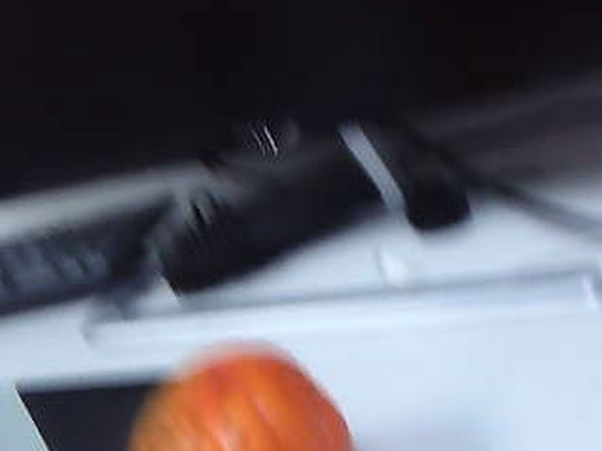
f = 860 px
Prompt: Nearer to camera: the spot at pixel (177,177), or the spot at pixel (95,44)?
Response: In the depth comparison of the spot at pixel (177,177) and the spot at pixel (95,44), the closer one is the spot at pixel (95,44).

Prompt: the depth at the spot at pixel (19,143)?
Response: The spot at pixel (19,143) is at a depth of 22 inches.

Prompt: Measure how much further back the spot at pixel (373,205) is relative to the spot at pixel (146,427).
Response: Seen from the camera, the spot at pixel (373,205) lies further off than the spot at pixel (146,427) by about 10 inches.

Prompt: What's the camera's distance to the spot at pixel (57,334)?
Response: The spot at pixel (57,334) has a depth from the camera of 22 inches.

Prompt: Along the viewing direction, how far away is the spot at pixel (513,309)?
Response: From the lens, the spot at pixel (513,309) is about 16 inches away.

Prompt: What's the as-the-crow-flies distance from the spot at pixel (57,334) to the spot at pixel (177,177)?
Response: The Euclidean distance from the spot at pixel (57,334) to the spot at pixel (177,177) measures 7 inches.

